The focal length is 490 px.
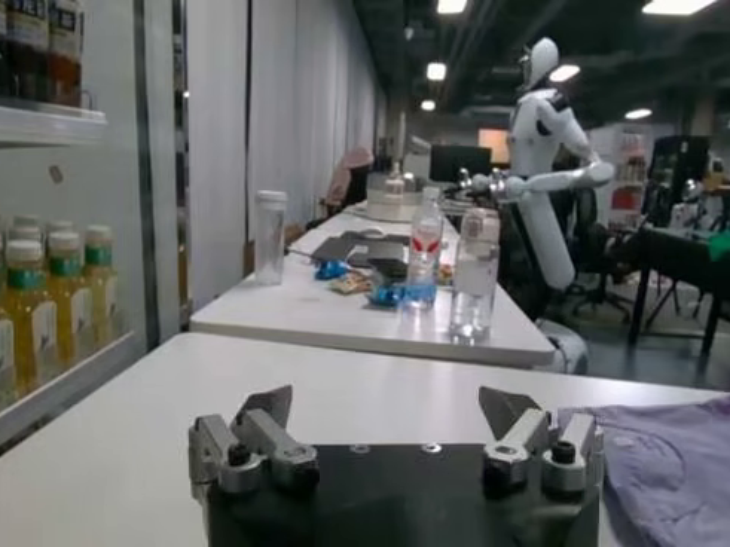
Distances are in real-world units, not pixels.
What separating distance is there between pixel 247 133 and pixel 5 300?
2747mm

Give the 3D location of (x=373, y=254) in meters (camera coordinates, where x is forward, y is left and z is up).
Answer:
(1.411, -0.024, 0.053)

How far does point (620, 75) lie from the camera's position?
6.175 metres

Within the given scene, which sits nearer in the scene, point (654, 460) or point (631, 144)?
point (654, 460)

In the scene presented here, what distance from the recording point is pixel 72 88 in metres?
0.738

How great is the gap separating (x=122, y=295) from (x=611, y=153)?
5278mm

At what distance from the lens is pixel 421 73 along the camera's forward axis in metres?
6.414

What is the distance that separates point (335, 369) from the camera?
640 millimetres

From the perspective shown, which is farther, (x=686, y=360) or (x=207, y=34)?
(x=686, y=360)

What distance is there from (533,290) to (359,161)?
299.9 centimetres

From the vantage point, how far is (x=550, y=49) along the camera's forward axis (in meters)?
2.189

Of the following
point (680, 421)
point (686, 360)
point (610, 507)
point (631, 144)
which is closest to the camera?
point (610, 507)

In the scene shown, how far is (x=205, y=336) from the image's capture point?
0.715 meters

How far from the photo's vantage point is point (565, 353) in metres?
2.303

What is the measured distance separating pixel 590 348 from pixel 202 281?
2396 mm

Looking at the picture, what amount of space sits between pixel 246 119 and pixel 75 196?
2.388 m

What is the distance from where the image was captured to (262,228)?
40.25 inches

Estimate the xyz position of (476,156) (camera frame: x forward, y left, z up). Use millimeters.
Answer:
(4673, -1050, 1101)

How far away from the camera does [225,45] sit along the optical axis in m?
2.725

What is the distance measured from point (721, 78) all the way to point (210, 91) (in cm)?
611.9

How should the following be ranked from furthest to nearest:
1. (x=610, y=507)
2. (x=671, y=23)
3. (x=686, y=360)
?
(x=671, y=23) → (x=686, y=360) → (x=610, y=507)

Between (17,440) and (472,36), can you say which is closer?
(17,440)

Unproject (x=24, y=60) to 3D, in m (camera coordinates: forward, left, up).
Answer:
(0.647, 0.458, 0.286)
